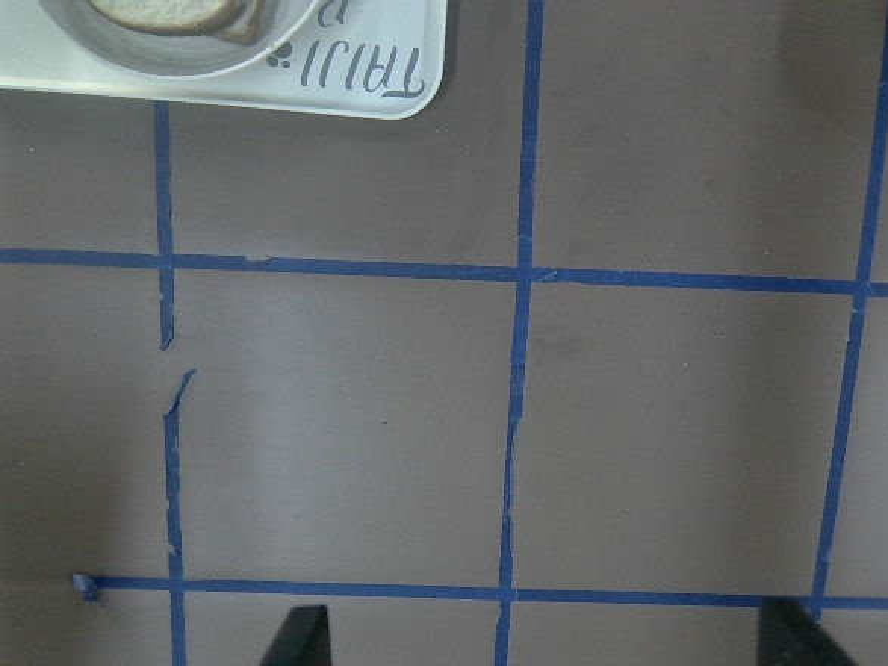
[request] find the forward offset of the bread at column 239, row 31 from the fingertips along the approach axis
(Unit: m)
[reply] 0.309 m
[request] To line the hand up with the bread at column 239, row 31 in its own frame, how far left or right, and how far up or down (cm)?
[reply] 16.9 cm to the left / 23.4 cm up
